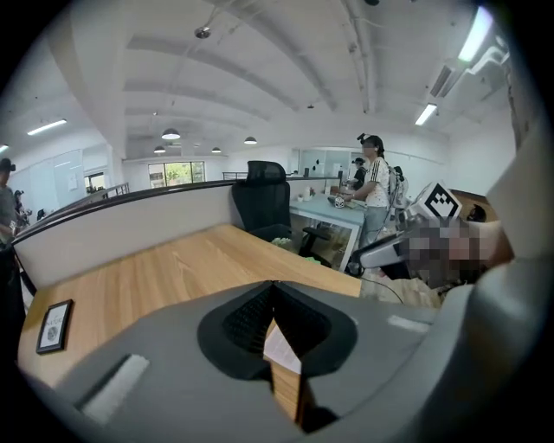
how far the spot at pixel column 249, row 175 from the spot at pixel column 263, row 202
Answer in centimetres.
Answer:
The distance is about 22.6 cm.
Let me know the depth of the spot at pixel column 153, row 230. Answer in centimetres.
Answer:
Somewhere near 50.9 cm.
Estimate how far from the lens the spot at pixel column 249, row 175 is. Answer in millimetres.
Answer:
About 854 mm.
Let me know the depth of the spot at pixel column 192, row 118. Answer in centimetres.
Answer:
Roughly 410.5 cm from the viewpoint.
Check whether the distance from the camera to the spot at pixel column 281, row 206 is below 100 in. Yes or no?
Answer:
yes
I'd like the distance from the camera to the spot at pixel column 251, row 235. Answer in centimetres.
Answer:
About 68.9 cm.
